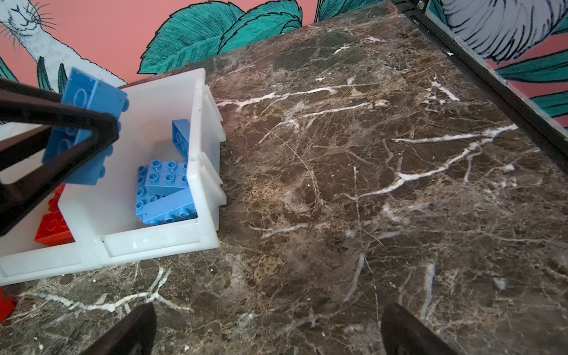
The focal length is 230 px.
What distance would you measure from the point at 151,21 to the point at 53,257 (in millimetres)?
381

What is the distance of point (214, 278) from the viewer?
212 mm

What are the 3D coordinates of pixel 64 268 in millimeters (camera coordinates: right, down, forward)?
(-213, 83, 201)

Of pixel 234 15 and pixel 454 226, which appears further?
pixel 234 15

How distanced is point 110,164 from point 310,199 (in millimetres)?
213

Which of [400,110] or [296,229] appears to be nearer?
[296,229]

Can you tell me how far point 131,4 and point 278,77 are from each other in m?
0.277

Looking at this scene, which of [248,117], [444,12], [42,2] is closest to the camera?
[248,117]

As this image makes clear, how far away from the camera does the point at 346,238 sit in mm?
216

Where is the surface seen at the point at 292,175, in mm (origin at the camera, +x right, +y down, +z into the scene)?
(9, -2, 260)

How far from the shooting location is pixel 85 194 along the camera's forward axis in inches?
7.46

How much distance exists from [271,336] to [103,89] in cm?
21.0

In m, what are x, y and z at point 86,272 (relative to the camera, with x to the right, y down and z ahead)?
(-0.219, 0.099, 0.231)

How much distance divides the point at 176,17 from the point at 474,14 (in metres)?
0.476

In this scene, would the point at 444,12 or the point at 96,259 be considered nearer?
the point at 96,259

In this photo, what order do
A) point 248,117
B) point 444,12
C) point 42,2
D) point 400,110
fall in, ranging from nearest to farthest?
point 400,110
point 248,117
point 42,2
point 444,12

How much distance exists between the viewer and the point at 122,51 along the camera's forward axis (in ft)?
1.355

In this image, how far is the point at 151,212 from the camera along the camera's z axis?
21.8 cm

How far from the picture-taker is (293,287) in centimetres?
19.9

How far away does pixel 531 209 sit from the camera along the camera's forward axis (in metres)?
0.208

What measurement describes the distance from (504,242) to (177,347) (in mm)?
286

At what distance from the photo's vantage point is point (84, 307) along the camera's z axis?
21.2 cm

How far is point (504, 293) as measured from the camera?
0.590 ft
